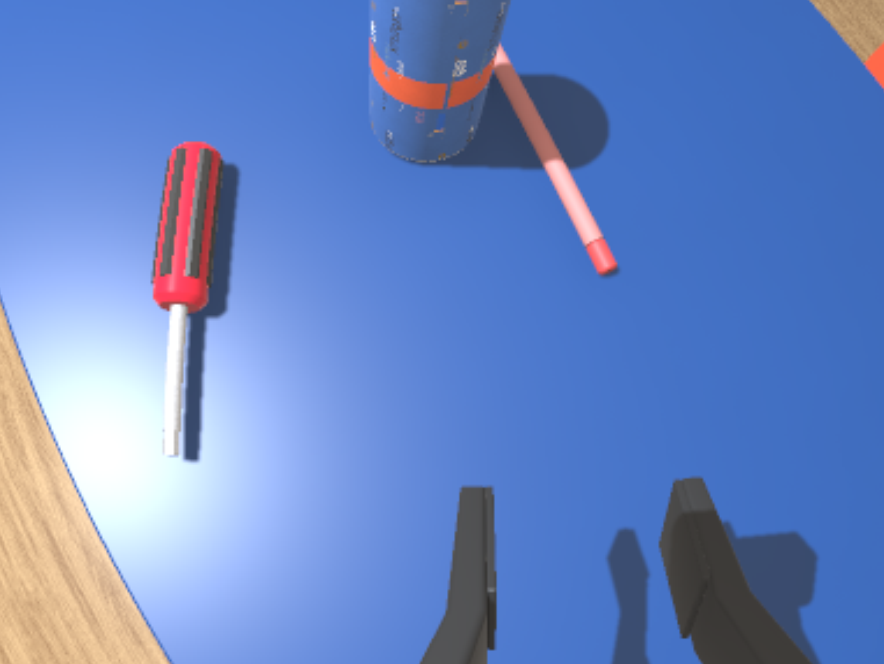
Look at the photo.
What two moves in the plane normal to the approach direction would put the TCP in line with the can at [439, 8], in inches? Left: 1.3 in and up: 2.9 in.
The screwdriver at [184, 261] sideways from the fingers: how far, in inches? Left: 5.5 in.
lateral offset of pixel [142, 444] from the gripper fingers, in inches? Left: 6.4 in.
